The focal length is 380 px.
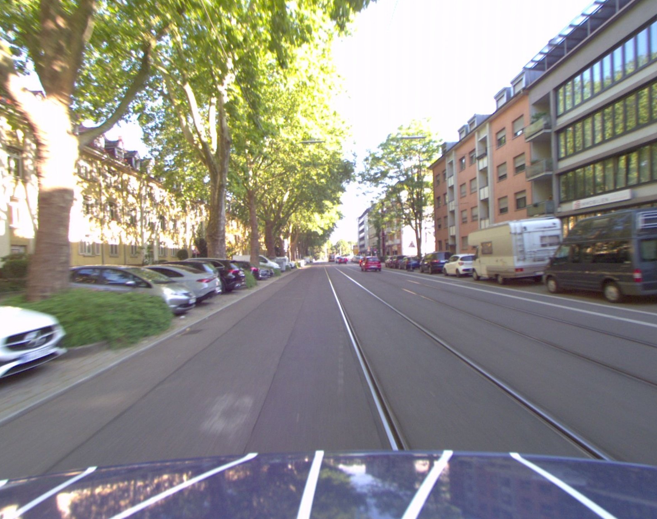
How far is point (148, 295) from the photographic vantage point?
9.85 metres

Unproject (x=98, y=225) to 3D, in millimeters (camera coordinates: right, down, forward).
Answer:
(-18242, -2713, 29593)

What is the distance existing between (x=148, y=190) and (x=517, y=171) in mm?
34649

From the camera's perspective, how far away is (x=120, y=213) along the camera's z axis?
3292cm

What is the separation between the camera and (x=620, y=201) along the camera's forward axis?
20.0m

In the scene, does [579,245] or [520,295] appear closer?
[579,245]

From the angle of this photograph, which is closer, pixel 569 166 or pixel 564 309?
pixel 564 309

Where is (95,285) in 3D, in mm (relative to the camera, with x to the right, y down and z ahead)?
(-7100, 798, 11353)

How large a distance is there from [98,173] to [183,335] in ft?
89.5

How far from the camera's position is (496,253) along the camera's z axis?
18433mm

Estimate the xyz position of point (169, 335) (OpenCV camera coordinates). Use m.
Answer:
(-3.71, 1.77, 8.75)

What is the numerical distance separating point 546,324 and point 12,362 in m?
9.45

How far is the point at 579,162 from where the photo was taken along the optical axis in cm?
2303

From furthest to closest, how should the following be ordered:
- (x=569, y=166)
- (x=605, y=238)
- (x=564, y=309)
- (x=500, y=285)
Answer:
(x=569, y=166), (x=500, y=285), (x=605, y=238), (x=564, y=309)

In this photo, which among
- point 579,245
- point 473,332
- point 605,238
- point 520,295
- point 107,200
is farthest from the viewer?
point 107,200

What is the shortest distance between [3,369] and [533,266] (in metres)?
17.7

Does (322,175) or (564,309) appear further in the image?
(322,175)

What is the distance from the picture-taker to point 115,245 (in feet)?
105

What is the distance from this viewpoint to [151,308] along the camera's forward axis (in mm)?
9054

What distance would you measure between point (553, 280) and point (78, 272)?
15801 millimetres

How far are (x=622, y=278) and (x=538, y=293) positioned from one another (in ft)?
13.3

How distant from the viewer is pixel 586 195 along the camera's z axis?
2270cm

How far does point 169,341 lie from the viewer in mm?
8177
